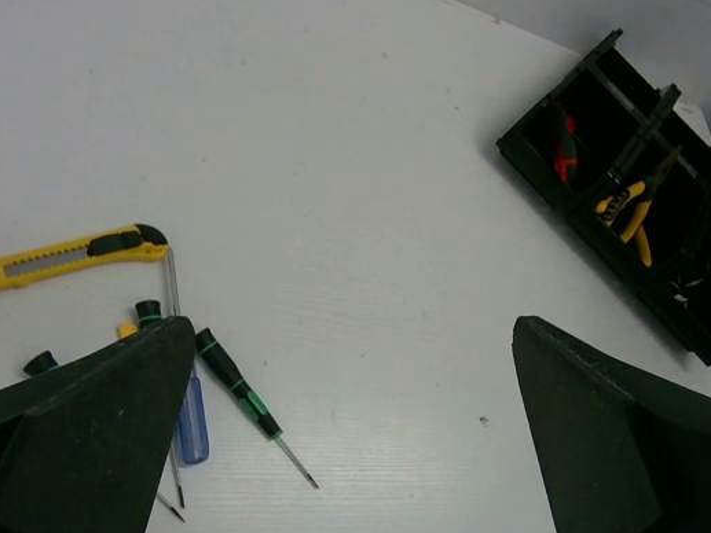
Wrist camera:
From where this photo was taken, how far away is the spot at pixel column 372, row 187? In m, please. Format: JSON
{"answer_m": 0.539}

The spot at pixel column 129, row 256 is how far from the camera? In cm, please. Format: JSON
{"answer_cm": 40.8}

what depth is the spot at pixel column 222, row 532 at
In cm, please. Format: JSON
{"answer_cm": 36.4}

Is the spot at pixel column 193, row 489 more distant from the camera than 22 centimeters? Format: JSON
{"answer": true}

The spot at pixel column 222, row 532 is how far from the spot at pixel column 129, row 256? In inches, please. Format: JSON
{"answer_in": 8.2}

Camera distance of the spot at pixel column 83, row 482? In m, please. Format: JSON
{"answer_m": 0.096}

